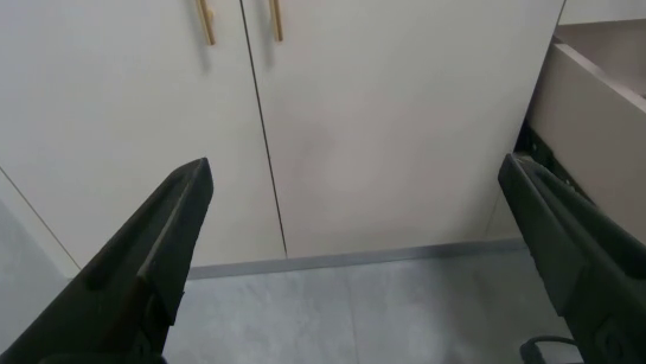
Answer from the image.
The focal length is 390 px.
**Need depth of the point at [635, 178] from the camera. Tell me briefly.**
Approximately 16.5 inches.

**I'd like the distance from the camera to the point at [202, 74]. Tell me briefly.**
About 19.7 inches from the camera.

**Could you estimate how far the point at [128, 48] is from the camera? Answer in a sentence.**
I'd say 18.5 inches.

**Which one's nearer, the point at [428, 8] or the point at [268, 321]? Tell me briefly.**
the point at [428, 8]

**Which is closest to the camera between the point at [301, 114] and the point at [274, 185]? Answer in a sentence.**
The point at [301, 114] is closer.

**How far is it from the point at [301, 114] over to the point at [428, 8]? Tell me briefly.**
Approximately 8.3 inches.

